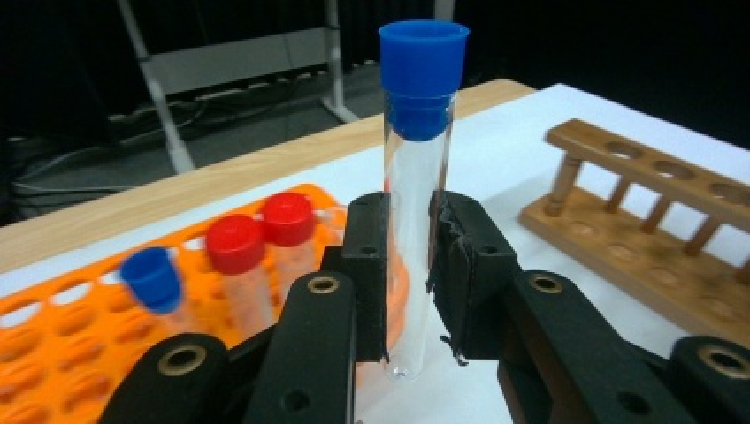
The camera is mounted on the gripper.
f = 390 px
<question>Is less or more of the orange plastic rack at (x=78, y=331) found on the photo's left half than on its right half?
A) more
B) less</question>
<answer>A</answer>
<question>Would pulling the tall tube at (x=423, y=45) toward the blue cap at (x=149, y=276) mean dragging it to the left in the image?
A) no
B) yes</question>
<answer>B</answer>
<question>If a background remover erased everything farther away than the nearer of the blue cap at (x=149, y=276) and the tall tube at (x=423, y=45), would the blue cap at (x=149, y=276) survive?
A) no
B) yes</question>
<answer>A</answer>
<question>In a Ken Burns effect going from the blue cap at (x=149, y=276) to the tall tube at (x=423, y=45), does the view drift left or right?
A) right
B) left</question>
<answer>A</answer>
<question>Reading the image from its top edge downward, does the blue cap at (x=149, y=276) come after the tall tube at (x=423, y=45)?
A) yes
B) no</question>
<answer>A</answer>
